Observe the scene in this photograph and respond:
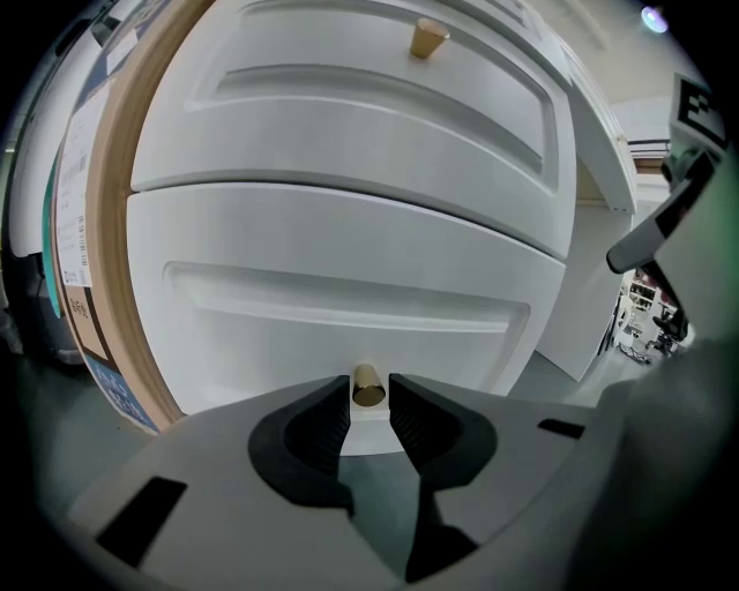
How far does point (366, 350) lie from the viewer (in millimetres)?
121

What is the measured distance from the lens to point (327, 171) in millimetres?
73

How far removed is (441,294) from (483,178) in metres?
0.077

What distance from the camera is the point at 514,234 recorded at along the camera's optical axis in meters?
0.099

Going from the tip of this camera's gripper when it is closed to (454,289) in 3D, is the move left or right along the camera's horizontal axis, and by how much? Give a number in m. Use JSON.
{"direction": "right", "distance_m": 0.045}

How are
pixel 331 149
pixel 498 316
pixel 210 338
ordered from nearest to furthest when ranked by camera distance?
pixel 331 149, pixel 210 338, pixel 498 316

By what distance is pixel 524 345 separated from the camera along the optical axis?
14.0 centimetres

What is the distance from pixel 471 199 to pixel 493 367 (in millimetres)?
151

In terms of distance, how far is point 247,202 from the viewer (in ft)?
0.232

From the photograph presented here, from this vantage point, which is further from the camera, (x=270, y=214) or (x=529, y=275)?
(x=529, y=275)

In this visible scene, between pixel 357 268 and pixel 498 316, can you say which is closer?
pixel 357 268

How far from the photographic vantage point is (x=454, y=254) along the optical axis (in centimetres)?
9.6

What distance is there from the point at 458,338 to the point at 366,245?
9.7 centimetres

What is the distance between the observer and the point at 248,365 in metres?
0.104

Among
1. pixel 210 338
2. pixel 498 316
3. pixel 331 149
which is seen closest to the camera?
pixel 331 149

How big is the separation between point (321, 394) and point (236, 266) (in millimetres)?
80

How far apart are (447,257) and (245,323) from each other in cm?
12.8

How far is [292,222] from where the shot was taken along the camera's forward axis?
78 millimetres

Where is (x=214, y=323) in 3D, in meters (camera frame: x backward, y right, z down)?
(-0.091, -0.101, 0.019)

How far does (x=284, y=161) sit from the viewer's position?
6.7 centimetres

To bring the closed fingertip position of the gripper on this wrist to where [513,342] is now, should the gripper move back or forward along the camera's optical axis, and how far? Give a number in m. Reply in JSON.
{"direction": "forward", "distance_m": 0.025}

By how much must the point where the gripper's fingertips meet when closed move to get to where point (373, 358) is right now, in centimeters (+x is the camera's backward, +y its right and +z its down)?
(-1.2, -0.5, -0.7)

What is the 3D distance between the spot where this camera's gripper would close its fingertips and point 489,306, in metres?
0.091

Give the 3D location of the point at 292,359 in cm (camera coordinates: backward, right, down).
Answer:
(-10.7, -5.1, 4.3)

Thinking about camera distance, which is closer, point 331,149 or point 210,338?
point 331,149

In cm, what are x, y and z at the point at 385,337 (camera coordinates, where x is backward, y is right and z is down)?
(-12.0, 1.1, 3.0)

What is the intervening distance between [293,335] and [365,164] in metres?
0.103
